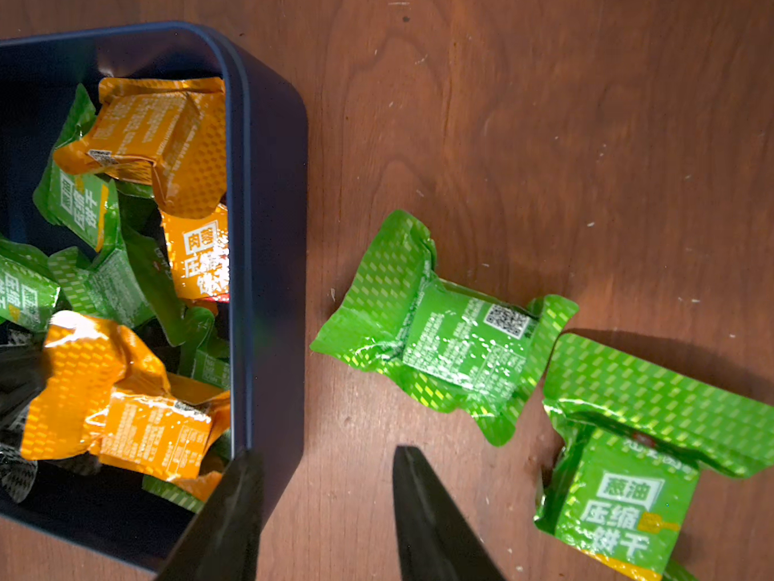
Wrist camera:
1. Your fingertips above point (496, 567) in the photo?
Yes.
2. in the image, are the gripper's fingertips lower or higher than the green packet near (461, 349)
In the image, the gripper's fingertips appear lower than the green packet near (461, 349).
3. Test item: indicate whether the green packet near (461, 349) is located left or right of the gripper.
Looks like right.
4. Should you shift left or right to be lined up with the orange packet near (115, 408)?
I'd say left.
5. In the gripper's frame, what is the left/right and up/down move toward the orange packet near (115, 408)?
Move 9.5 cm left and 3.9 cm down.
